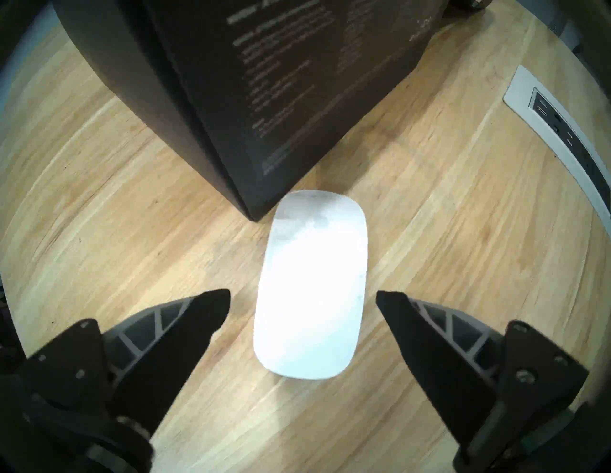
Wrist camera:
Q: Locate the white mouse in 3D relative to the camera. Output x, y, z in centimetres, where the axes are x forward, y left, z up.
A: [12.4, -0.5, -3.6]
